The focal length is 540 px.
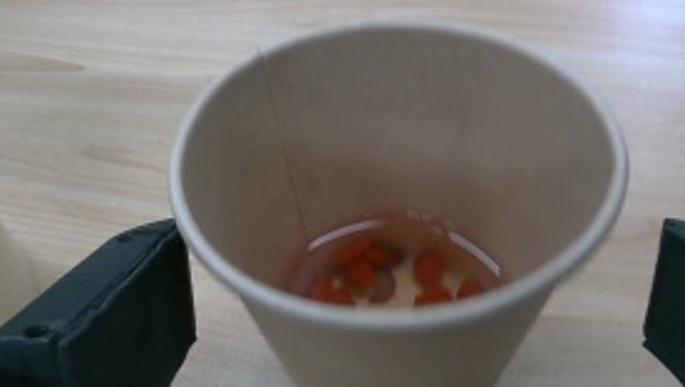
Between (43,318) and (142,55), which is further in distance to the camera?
(142,55)

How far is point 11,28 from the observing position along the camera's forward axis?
0.977 feet

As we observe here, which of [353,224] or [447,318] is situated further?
[353,224]

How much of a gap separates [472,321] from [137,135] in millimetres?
191

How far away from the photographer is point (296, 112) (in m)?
0.12

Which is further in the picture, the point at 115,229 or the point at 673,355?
the point at 115,229

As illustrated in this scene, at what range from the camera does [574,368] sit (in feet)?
0.47

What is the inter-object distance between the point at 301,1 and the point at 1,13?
0.547ft

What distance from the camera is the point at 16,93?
0.834 feet

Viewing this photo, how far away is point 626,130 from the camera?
0.683ft

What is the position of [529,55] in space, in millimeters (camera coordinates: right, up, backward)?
(37, 27, -105)

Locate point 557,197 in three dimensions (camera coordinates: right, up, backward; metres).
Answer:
(0.044, -0.001, -0.109)

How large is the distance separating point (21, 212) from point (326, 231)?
12.4 cm

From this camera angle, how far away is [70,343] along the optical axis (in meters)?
0.06

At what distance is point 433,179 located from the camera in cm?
13.9

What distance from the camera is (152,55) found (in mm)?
269

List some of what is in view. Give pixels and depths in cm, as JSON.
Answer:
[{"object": "cup", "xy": [395, 383], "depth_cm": 8.5}]

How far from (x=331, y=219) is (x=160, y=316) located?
0.227ft
